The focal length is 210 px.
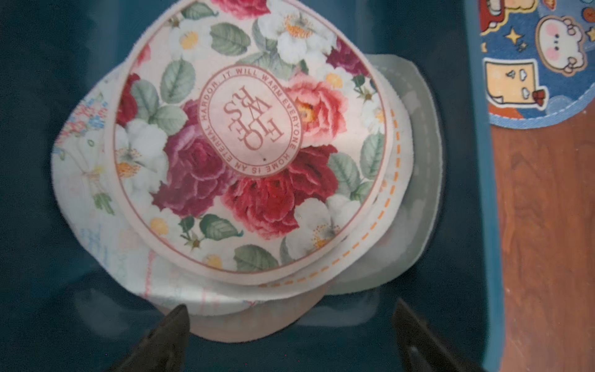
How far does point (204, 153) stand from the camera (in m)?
0.130

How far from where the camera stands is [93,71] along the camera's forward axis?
0.523ft

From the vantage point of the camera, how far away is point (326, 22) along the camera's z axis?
0.145 meters

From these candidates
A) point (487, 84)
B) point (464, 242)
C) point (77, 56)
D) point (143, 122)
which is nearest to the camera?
point (464, 242)

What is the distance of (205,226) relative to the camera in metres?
0.126

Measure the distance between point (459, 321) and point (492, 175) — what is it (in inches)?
2.54

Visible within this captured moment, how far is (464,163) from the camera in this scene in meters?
0.096

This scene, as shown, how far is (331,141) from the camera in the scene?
13.6 centimetres

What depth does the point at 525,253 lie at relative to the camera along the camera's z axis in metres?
0.162

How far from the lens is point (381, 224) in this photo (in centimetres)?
13.2

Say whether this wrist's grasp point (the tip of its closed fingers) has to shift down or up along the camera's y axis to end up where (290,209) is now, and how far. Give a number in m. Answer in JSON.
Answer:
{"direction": "up", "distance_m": 0.039}

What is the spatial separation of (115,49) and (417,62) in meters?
0.224

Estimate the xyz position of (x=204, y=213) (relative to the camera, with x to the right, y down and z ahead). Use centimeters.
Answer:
(-5.5, 1.4, 12.7)

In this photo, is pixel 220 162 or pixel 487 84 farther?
pixel 487 84

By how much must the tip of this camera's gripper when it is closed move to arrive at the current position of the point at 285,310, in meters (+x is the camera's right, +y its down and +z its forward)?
(-0.006, 0.032, 0.056)

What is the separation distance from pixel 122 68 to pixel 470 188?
0.678ft

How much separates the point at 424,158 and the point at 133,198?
0.577 feet

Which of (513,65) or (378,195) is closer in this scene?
(378,195)

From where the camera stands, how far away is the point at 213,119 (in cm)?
13.3

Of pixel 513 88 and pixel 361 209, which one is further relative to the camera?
pixel 513 88

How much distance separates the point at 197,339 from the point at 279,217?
10.3 cm

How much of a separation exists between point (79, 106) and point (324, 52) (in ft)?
0.541

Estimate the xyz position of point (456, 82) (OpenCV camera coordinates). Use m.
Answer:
(0.078, -0.048, 0.100)

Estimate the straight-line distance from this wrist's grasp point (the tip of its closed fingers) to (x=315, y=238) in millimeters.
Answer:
42

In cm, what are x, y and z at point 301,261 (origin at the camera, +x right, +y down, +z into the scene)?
(0.5, 4.0, 12.4)

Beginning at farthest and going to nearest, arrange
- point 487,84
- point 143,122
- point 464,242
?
point 487,84 > point 143,122 > point 464,242

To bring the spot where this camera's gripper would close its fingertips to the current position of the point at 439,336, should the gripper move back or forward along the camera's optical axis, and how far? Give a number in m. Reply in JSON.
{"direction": "back", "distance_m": 0.025}
